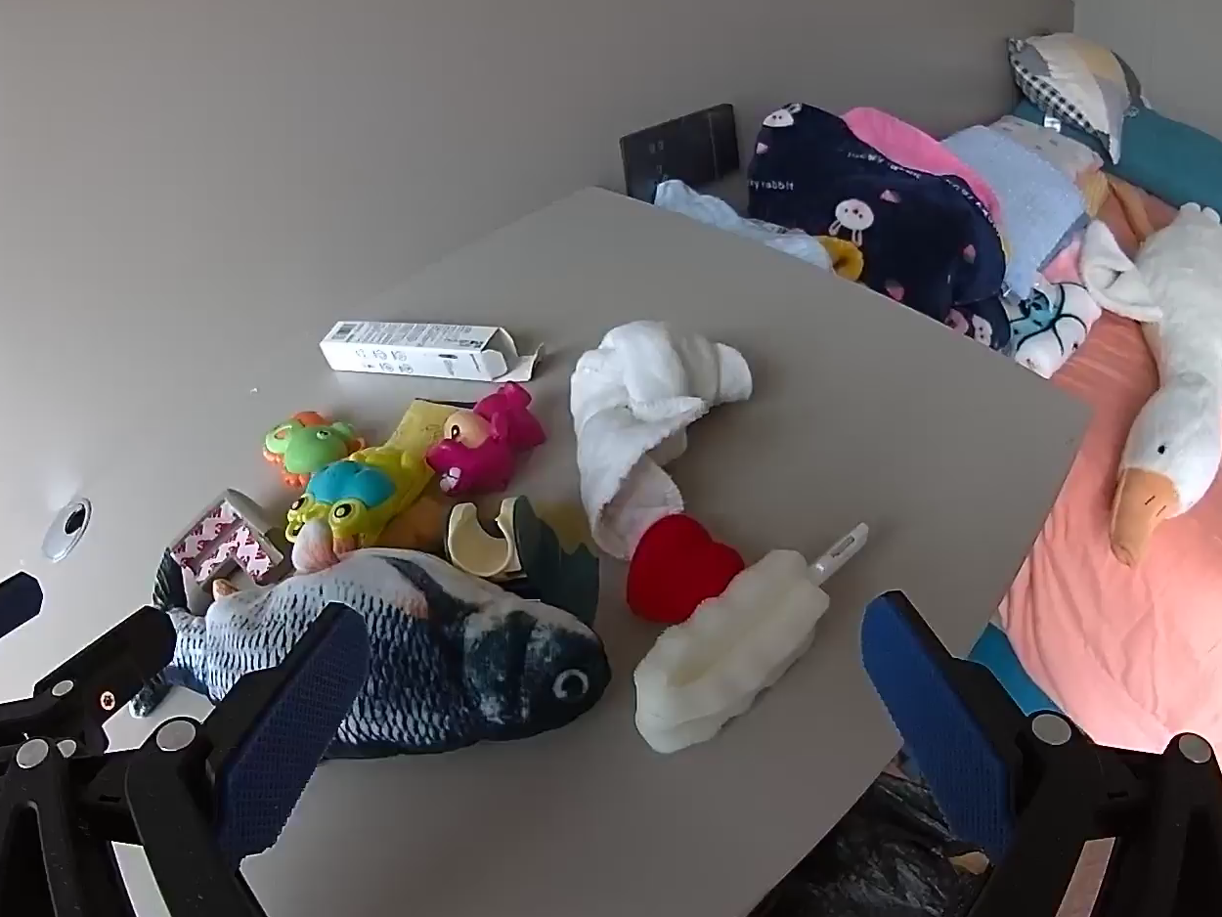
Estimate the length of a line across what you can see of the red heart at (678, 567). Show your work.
Actual span ~ 4.4 cm
Endpoints: (636, 614), (709, 534)
Span in the image = sqrt((709 - 636)**2 + (614 - 534)**2) = 108 px
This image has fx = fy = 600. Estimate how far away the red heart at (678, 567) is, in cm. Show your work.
Depth = focal length * actual span / span in the image = 600 * 4.4 / 108 = 24.4 cm
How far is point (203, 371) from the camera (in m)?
0.41
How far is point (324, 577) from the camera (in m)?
0.21
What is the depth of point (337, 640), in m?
0.10
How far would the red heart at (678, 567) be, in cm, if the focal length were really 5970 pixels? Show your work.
Depth = focal length * actual span / span in the image = 5970 * 4.4 / 108 = 243.2 cm
